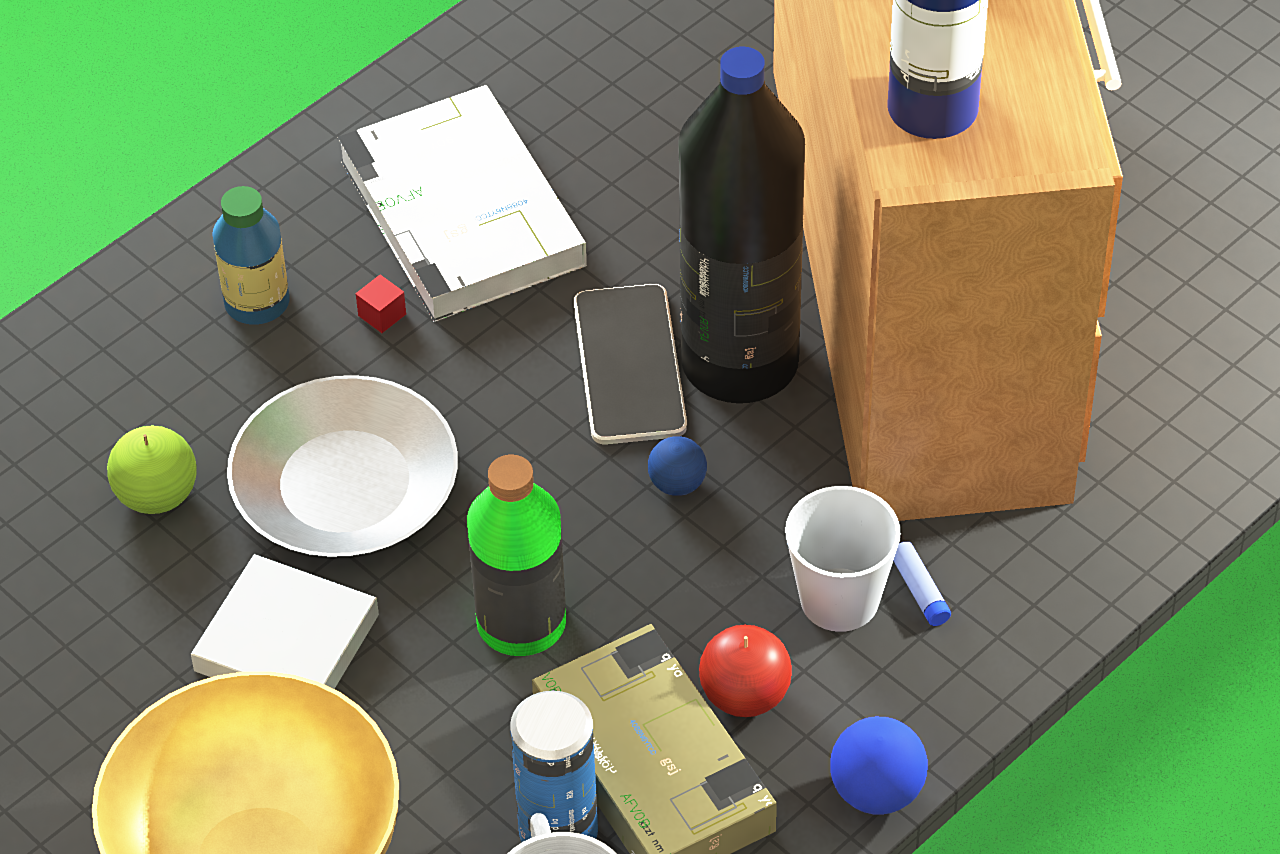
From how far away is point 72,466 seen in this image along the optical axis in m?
2.54

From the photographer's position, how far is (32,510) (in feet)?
8.26

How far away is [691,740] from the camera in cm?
234.0

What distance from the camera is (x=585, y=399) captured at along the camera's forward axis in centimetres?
257.5

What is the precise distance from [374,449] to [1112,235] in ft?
1.89

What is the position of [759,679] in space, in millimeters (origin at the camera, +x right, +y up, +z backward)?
(81, -171, -2355)

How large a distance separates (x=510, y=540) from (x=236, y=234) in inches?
14.84

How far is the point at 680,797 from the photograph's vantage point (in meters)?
2.31

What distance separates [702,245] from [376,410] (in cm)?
28.5

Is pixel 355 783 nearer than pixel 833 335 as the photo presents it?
Yes

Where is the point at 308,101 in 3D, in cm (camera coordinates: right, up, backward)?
(-37.9, 37.2, -398.0)

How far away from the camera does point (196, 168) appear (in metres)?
3.92

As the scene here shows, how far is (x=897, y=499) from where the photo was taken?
8.135ft

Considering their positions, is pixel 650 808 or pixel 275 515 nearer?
pixel 650 808

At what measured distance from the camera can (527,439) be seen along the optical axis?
2552 mm

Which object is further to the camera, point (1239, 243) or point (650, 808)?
point (1239, 243)

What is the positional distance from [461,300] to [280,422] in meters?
0.18
